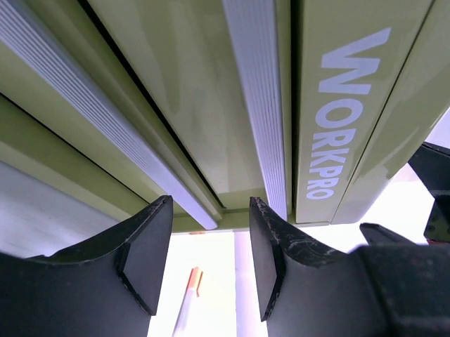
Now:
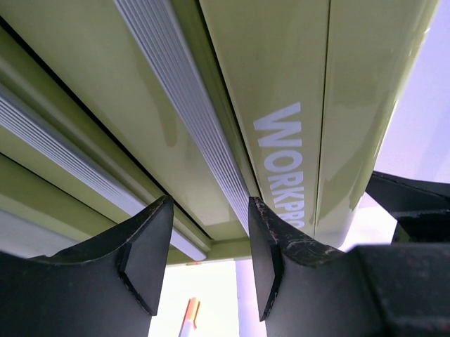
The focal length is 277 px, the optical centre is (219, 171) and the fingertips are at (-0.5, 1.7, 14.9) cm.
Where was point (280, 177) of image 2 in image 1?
[328, 135]
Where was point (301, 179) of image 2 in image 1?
[350, 138]
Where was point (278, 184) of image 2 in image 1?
[323, 143]
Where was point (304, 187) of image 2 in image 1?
[350, 150]
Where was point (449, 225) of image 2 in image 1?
out of view
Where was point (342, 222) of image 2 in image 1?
[371, 194]
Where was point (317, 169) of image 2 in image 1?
[372, 127]
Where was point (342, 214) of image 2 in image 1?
[374, 185]
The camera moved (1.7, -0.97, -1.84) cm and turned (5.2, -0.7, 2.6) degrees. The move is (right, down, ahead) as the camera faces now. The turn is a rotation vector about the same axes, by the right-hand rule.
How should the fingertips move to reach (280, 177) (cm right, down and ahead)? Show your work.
Same point in image 1: (328, 135)
Lens distortion: small
Corrected for the turn = (328, 135) rotated by (-5.2, 0.7, -2.6) degrees = (330, 155)
Disparity in x = 330 − 280 = 50 px
Pixels from centre = 330 − 219 = 111 px
Depth = (focal length × move right − pixels from centre × move ahead) / disparity = (277 × 1.7 − 111 × (-1.84)) / 50 = (470.9 − (-204.24)) / 50 = 675.14 / 50 = 13.5 cm
Right of the camera = (x − centre x) × depth / focal length = (280 − 219) × 13.5 / 277 = 3.0 cm
Down from the camera = (y − centre y) × depth / focal length = (177 − 171) × 13.5 / 277 = 0.3 cm
Offset = (right, down, depth) − fingertips = (3.0, 0.3, 13.5) − (-0.5, 1.7, 14.9) = (3.5, -1.4, -1.4) cm
Between the fingers? no
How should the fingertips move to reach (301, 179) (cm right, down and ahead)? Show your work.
Same point in image 1: (350, 138)
Lens distortion: small
Corrected for the turn = (350, 138) rotated by (-5.2, 0.7, -2.6) degrees = (352, 157)
Disparity in x = 352 − 301 = 51 px
Pixels from centre = 352 − 219 = 133 px
Depth = (focal length × move right − pixels from centre × move ahead) / disparity = (277 × 1.7 − 133 × (-1.84)) / 51 = (470.9 − (-244.72)) / 51 = 715.62 / 51 = 14.0 cm
Right of the camera = (x − centre x) × depth / focal length = (301 − 219) × 14.0 / 277 = 4.1 cm
Down from the camera = (y − centre y) × depth / focal length = (179 − 171) × 14.0 / 277 = 0.4 cm
Offset = (right, down, depth) − fingertips = (4.1, 0.4, 14.0) − (-0.5, 1.7, 14.9) = (4.6, -1.3, -0.9) cm
Between the fingers? maybe
